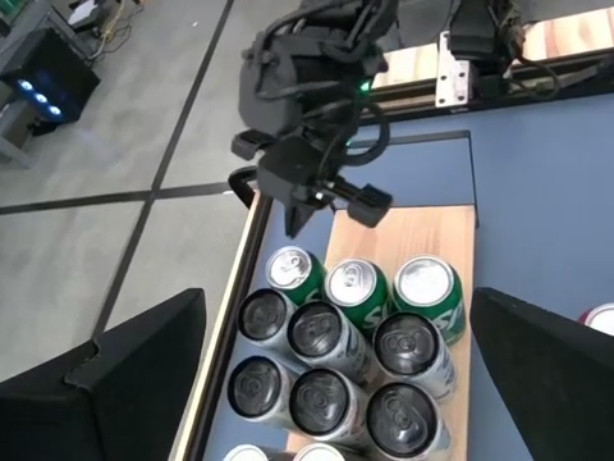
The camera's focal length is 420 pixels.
How far would my fingertips travel in a straight line to get to the cans at <329, 341>? Round it. 27 centimetres
